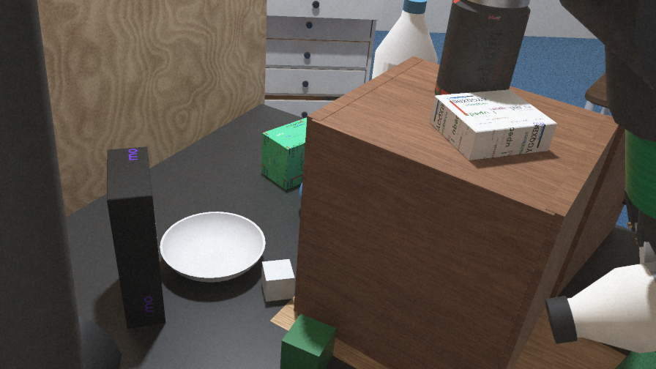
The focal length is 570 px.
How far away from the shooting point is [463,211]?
492 mm

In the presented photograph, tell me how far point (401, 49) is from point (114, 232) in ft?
1.42

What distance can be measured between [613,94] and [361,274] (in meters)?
0.37

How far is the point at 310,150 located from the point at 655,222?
0.32m

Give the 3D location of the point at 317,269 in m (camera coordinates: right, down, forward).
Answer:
(-0.012, 0.094, 0.634)

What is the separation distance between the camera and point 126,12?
782mm

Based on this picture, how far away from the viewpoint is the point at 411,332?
23.28 inches

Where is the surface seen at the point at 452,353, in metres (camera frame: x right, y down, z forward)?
(0.124, 0.168, 0.570)

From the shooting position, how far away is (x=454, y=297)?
1.766 ft

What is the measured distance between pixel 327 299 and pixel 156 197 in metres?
0.36

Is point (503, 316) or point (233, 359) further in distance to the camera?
point (233, 359)

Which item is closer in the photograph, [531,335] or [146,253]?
[146,253]

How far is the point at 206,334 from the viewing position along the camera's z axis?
2.149ft

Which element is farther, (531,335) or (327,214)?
(531,335)

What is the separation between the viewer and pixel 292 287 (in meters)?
0.70

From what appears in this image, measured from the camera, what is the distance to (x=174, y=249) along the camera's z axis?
752 millimetres

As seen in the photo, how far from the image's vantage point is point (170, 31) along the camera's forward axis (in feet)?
2.85
